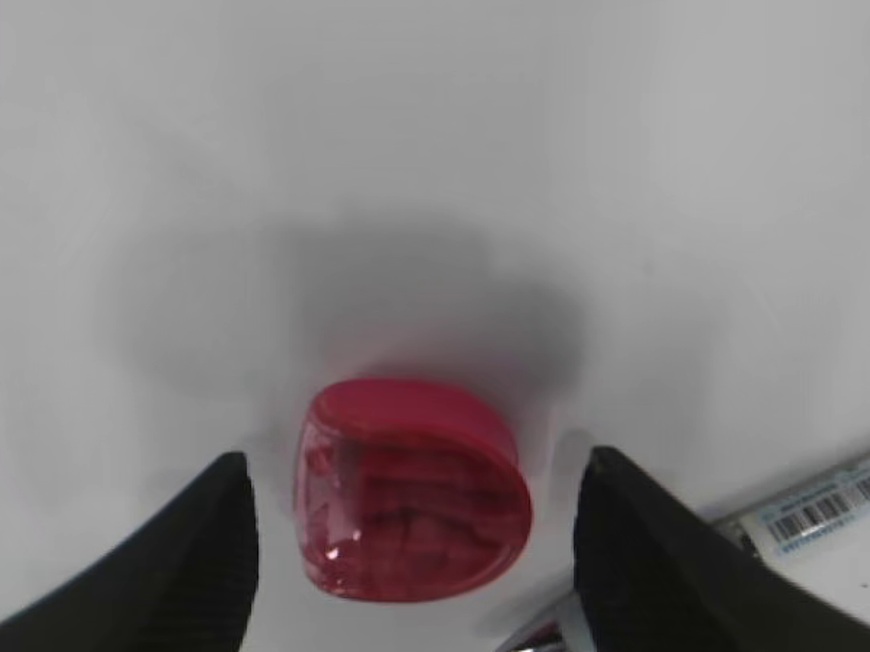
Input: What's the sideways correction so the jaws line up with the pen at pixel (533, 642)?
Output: Right by 2.4 cm
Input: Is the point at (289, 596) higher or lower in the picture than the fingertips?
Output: Lower
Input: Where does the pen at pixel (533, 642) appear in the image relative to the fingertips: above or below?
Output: Below
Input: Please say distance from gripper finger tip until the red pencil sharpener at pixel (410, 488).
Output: 0.3 cm
